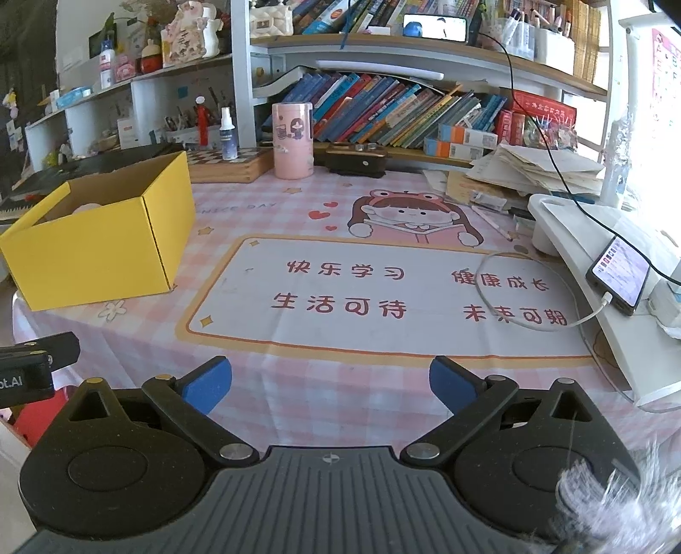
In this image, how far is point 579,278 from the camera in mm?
276

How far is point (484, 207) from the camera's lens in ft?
1.74

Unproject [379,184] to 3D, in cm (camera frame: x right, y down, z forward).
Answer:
(10.2, -19.7, 61.3)

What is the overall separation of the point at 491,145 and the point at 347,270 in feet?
1.85

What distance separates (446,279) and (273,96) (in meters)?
0.68

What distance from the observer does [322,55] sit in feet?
2.42

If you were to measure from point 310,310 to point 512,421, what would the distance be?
0.25 meters

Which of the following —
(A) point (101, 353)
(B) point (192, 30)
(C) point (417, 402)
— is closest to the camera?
(C) point (417, 402)

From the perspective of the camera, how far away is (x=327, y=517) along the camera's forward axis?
0.04 meters

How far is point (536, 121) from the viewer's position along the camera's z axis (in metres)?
0.61

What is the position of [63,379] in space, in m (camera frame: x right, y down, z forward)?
(-0.498, 0.180, 0.420)

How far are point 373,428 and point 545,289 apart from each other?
273mm

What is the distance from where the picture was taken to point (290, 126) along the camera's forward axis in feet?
1.88

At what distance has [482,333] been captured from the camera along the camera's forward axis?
0.923 feet

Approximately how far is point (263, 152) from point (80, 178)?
1.326ft

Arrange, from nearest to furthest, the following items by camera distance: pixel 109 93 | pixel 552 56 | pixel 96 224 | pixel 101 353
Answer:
pixel 96 224, pixel 101 353, pixel 552 56, pixel 109 93

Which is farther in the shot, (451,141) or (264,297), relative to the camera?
(451,141)

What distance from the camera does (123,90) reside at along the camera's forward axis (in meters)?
0.89

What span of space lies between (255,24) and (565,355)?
2.785 ft

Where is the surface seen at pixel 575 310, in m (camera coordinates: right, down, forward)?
(0.300, 0.034, 0.300)

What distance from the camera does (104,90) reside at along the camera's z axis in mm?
712

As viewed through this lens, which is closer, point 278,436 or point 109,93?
point 278,436

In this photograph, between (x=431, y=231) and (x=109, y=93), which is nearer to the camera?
(x=431, y=231)
